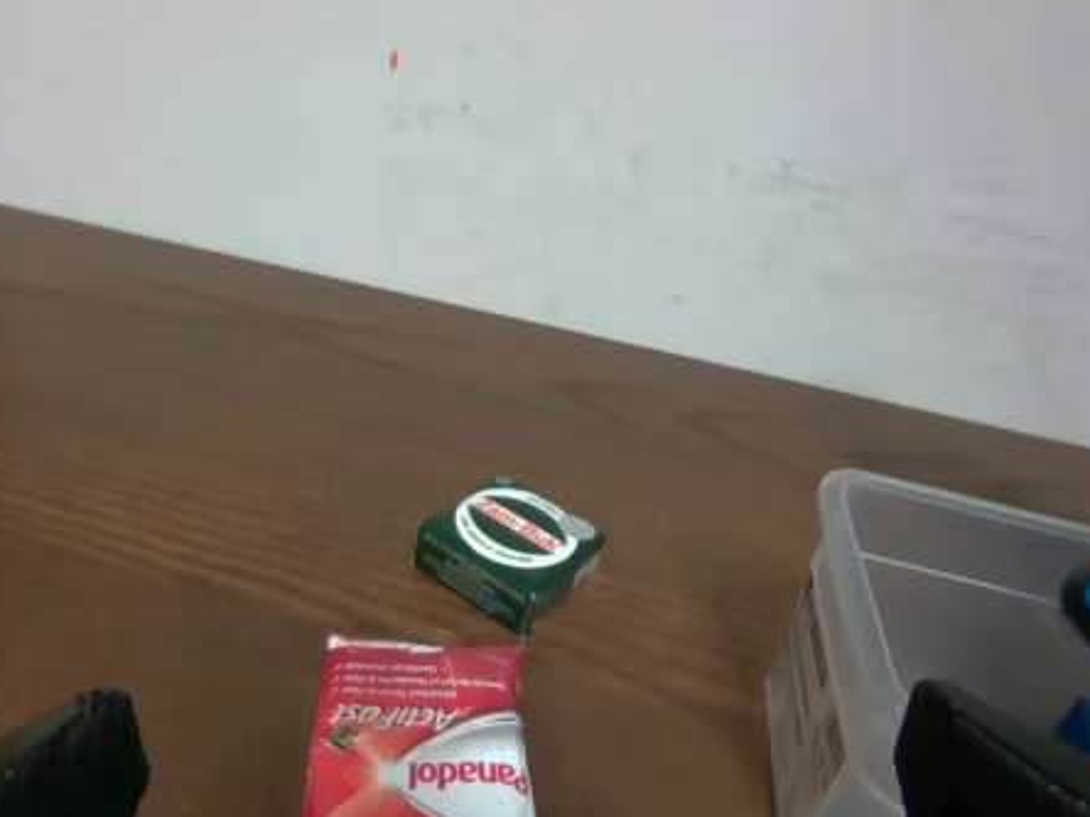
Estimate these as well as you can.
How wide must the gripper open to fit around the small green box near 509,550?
6.2 centimeters.

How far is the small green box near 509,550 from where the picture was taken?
34.2 centimeters.

